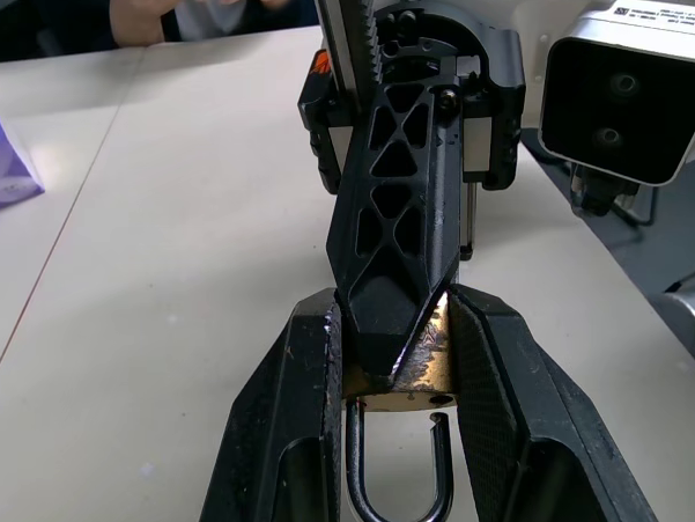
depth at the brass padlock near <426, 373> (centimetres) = 8.2
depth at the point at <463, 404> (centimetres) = 8.0
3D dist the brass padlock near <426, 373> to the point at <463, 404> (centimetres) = 0.8
